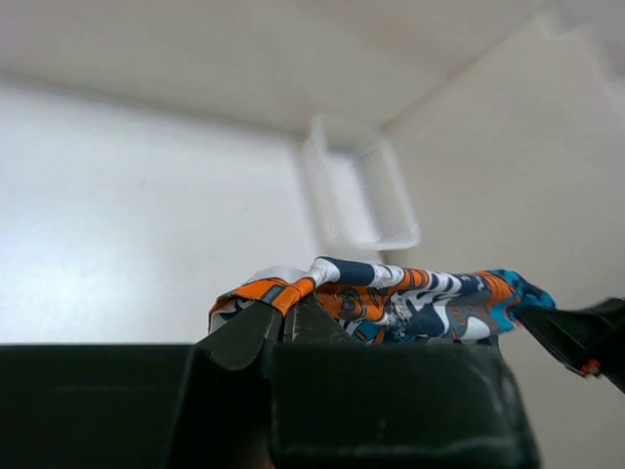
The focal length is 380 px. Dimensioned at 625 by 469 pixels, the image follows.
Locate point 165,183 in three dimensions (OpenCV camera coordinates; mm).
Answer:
(-256, -101, 701)

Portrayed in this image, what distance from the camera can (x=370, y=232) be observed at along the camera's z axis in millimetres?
1018

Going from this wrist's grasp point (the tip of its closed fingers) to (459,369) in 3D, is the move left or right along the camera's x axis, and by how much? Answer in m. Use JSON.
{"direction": "right", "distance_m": 0.019}

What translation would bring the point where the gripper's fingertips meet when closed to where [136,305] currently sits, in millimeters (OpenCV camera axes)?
(-257, 88, 445)

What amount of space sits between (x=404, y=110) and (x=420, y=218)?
0.28m

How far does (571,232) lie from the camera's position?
734 millimetres

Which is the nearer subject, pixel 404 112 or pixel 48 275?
pixel 48 275

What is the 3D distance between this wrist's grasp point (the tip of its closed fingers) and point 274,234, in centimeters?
66.8

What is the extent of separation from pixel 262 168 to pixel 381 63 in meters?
0.34

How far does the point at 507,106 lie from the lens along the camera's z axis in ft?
2.66

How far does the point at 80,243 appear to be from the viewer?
57.7cm

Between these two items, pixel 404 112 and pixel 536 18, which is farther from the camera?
pixel 404 112

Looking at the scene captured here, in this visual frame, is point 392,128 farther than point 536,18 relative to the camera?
Yes

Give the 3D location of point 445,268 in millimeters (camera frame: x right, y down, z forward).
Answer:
(346, 74, 942)

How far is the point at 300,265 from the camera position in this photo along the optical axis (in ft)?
2.71

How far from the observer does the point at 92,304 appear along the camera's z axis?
1.831 ft

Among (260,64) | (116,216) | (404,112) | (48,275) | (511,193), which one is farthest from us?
(404,112)

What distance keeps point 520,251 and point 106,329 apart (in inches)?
31.33

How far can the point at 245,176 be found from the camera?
824 mm

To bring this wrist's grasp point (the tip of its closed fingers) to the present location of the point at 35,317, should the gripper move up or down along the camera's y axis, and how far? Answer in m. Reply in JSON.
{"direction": "down", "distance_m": 0.089}

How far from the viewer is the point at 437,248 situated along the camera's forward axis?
95.8 cm

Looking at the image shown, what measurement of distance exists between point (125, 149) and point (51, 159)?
120 mm

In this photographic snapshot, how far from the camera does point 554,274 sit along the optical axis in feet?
2.50

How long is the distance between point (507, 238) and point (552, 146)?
205 mm

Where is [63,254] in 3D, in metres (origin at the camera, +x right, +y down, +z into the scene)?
(-0.354, 0.024, 0.558)

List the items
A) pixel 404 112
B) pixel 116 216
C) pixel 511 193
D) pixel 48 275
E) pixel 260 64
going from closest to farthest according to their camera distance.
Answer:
pixel 48 275, pixel 116 216, pixel 260 64, pixel 511 193, pixel 404 112

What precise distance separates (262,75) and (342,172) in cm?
37.6
